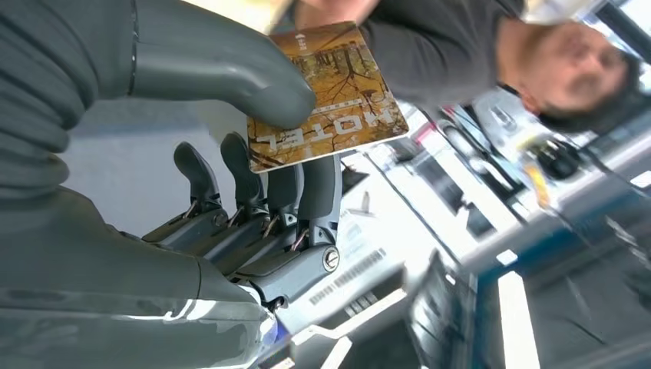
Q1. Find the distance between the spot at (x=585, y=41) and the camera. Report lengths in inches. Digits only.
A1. 20.3

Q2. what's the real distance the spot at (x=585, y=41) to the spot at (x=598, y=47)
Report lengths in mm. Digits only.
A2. 21

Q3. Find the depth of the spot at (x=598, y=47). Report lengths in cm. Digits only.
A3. 51.2

